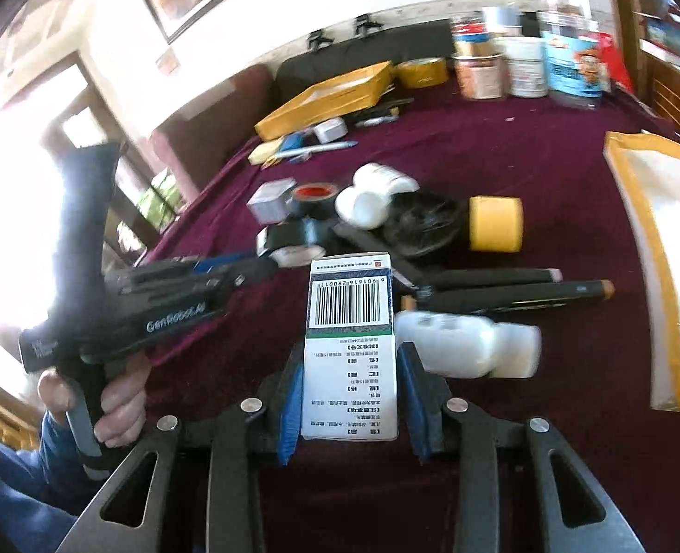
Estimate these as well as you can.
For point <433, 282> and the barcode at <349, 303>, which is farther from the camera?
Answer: Point <433, 282>.
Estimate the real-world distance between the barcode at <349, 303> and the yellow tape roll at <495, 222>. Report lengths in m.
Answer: 0.120 meters.
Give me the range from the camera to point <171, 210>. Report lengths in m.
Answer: 1.338 meters.
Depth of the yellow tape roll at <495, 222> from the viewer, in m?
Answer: 0.163 meters.
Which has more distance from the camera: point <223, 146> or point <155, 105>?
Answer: Point <155, 105>.
